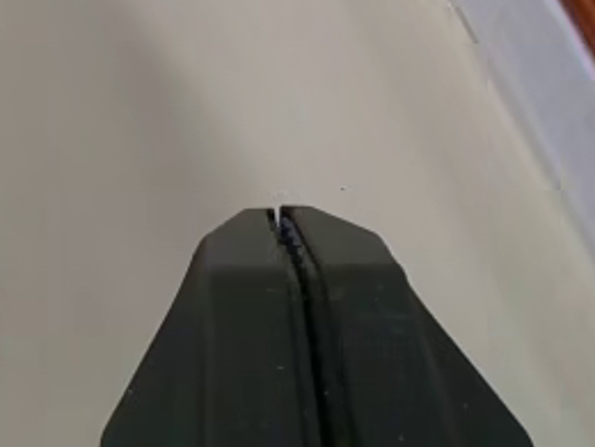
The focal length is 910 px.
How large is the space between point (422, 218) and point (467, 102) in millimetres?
26

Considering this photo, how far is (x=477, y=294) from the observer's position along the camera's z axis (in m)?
0.16

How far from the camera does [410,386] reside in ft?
0.22

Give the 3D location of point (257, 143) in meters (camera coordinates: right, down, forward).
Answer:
(-0.007, -0.014, 0.151)

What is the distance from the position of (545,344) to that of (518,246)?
0.02 metres

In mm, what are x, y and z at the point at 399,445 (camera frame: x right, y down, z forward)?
(7, 15, 63)

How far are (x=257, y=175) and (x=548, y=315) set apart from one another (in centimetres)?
5.6

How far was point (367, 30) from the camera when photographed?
0.17 meters

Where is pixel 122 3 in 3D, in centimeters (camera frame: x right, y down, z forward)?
(-3.0, -3.7, 14.9)

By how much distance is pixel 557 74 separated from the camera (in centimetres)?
16.3

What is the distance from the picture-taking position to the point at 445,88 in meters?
0.17

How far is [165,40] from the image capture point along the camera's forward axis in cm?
15.1

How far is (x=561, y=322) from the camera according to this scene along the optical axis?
0.536ft

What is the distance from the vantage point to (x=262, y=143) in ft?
0.50

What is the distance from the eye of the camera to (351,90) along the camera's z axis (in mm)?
162
